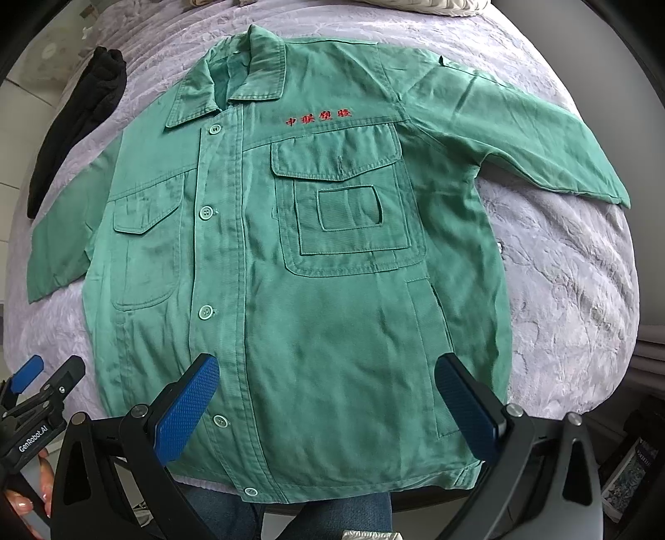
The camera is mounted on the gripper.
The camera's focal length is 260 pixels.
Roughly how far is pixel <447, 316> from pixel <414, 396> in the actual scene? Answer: 2.8 inches.
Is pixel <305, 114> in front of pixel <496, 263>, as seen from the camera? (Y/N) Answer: N.
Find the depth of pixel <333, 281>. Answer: 8.4 inches.
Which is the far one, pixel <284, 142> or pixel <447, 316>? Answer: Pixel <284, 142>.
